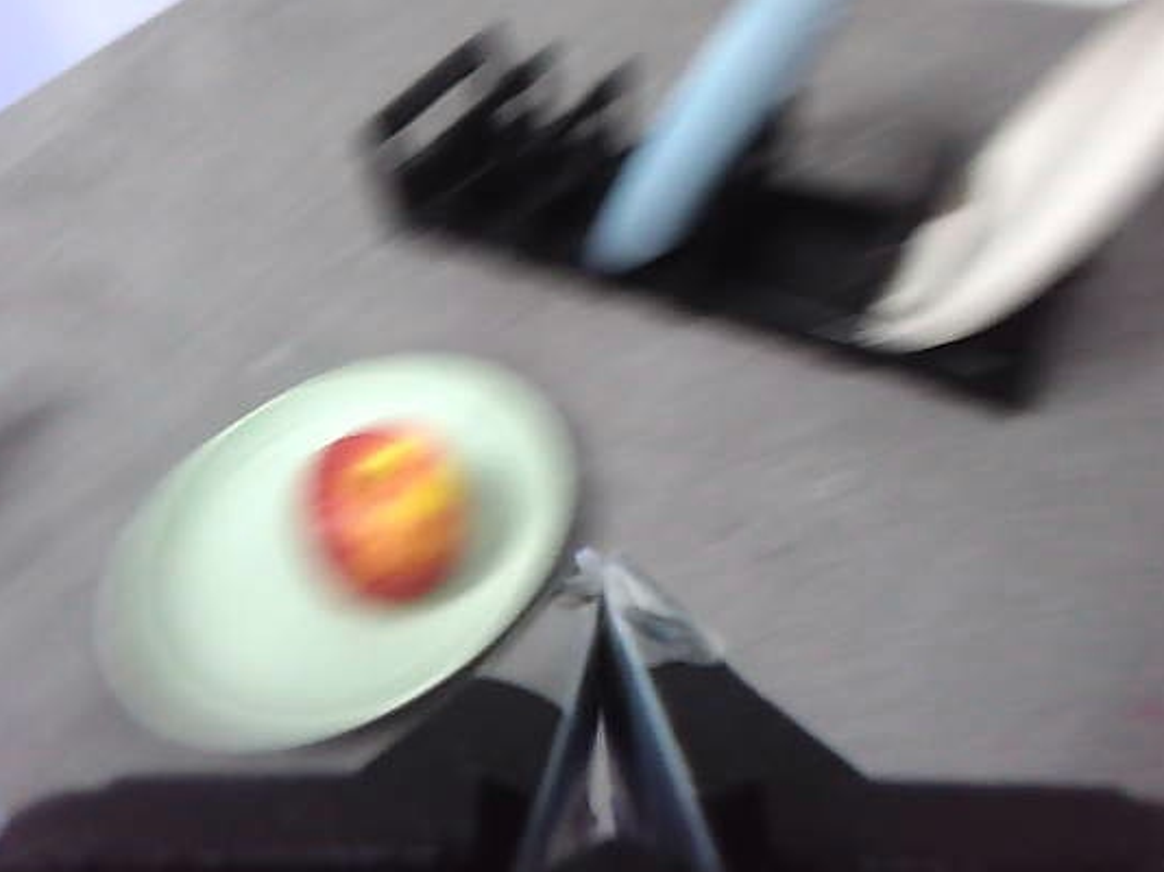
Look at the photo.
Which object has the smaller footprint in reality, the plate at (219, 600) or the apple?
the apple

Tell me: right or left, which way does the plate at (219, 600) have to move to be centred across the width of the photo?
right

